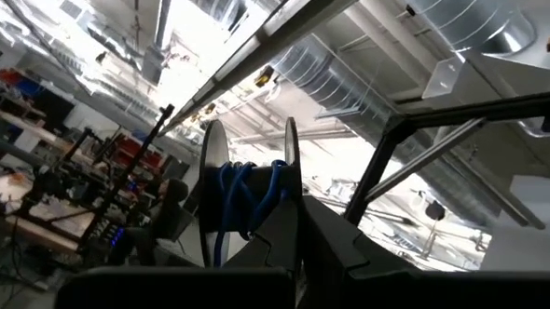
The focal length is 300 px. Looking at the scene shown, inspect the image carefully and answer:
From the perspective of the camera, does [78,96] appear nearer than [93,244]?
No

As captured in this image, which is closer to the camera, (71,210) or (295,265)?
(295,265)

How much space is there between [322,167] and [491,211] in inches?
90.06

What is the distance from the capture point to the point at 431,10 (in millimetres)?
1424

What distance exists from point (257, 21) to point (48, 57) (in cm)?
467.0

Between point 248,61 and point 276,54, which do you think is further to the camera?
point 248,61

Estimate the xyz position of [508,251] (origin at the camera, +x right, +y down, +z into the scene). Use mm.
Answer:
(2320, 969, 3012)

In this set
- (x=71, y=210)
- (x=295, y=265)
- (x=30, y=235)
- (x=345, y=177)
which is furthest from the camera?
(x=345, y=177)

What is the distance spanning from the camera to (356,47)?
106.24 inches

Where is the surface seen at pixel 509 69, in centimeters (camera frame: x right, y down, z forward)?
(114.9, -41.8, 149.3)

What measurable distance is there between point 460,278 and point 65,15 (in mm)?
5901

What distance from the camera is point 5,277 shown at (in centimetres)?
240.4

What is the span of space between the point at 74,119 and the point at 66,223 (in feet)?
13.154

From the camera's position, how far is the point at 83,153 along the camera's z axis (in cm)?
330.8

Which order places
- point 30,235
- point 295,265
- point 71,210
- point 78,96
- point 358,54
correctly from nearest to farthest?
point 295,265
point 30,235
point 71,210
point 358,54
point 78,96

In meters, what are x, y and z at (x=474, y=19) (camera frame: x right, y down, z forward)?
(0.913, -0.619, 1.390)

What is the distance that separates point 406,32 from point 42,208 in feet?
9.227

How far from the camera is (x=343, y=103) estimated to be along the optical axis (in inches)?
114.08

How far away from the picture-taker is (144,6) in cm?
393.0

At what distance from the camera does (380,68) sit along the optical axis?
9.139 ft

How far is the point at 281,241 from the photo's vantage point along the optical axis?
70mm

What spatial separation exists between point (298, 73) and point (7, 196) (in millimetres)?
2330

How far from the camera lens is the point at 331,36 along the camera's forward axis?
2739 millimetres
